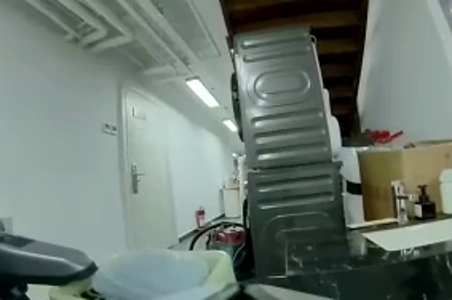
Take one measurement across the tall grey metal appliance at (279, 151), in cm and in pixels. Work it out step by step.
Actual span ≈ 47.3 cm
Edge pixels: (247, 155), (331, 145)
Span in the image = √((331 − 247)² + (155 − 145)²) = 85 px
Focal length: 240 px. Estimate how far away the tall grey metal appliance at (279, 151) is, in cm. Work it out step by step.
Distance = focal length × actual span / span in the image = 240 × 47.3 / 85 = 133.6 cm
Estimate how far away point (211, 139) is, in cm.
448.0
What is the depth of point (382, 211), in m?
1.181
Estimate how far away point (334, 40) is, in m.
2.165
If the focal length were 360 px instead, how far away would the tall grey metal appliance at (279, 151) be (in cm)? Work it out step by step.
Distance = focal length × actual span / span in the image = 360 × 47.3 / 85 = 200.3 cm
